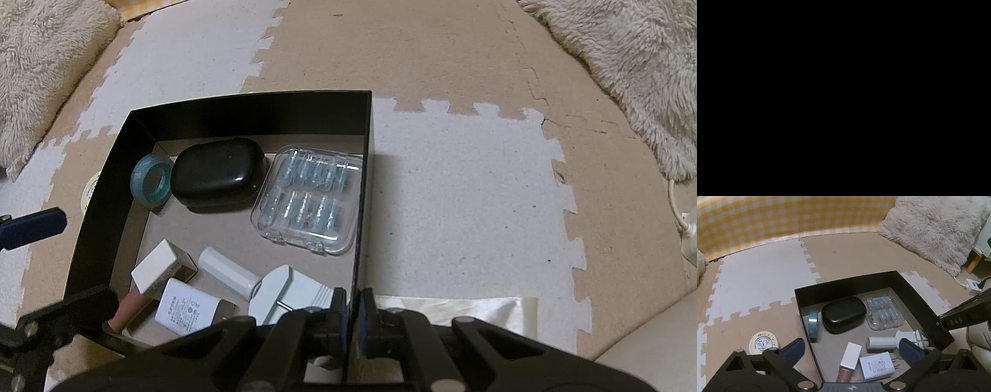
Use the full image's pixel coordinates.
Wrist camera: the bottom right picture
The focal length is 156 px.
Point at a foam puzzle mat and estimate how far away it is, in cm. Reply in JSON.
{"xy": [765, 277], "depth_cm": 33.6}
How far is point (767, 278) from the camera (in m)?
0.33
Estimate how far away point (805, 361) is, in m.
0.22
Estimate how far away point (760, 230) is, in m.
0.40
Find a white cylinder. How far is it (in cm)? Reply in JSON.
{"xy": [881, 342], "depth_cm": 22.8}
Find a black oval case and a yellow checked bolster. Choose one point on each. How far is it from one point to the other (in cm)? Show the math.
Black oval case: at (844, 314), depth ≈ 25.2 cm
Yellow checked bolster: at (779, 214), depth ≈ 38.4 cm
Gap in the image plane ≈ 35.9 cm
Depth gap = 38.4 − 25.2 = 13.2 cm
Total distance = √(gap in the image plane² + depth gap²) = √(35.9² + 13.2²) = 38.2 cm
